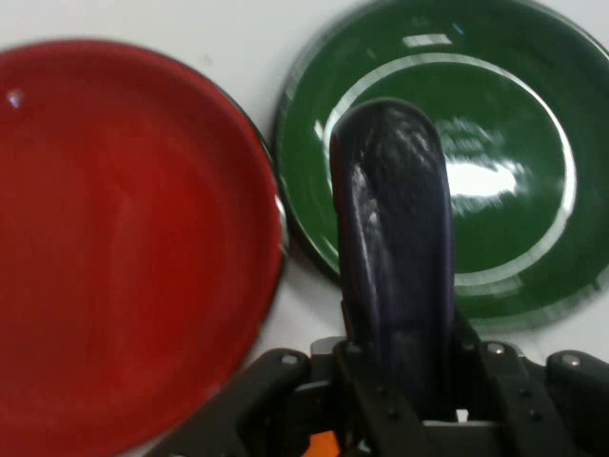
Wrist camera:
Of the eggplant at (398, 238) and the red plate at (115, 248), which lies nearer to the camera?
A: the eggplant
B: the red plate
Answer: A
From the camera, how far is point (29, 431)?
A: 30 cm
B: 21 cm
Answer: A
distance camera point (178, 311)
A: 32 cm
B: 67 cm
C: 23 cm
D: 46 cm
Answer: A
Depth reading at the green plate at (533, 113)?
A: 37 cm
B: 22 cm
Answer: A
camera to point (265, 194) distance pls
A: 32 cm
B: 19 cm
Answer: A
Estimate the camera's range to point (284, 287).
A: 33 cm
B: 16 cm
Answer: A
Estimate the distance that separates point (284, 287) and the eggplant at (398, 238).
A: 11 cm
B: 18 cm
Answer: B
